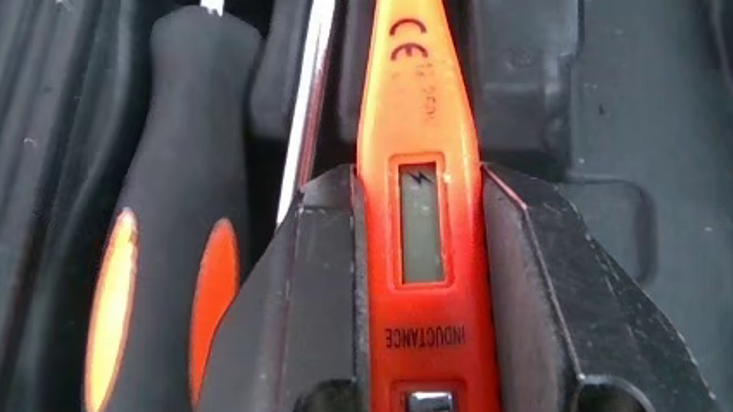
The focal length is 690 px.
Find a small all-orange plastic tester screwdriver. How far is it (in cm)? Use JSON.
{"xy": [418, 255], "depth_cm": 8.5}
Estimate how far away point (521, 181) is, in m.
0.089
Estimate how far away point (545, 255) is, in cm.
7.0
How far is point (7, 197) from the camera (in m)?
0.104
